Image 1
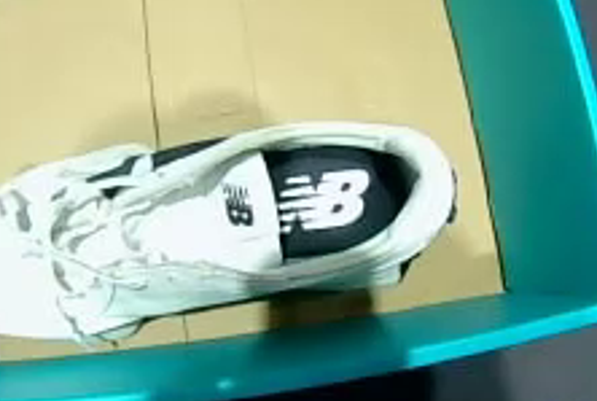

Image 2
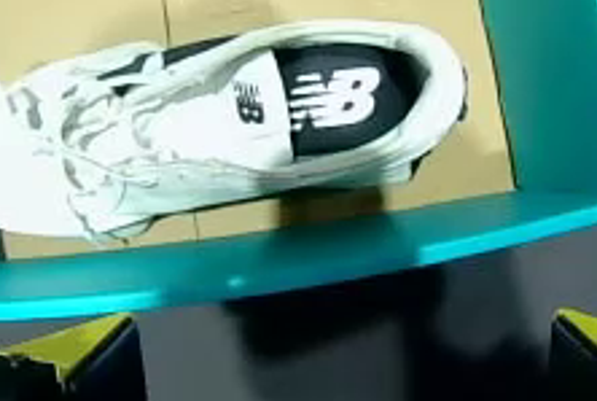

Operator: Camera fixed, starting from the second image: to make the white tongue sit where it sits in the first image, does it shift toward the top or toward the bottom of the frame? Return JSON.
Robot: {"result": "toward the bottom"}
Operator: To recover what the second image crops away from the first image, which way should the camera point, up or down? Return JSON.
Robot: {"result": "up"}
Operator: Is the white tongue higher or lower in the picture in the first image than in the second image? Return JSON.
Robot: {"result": "lower"}
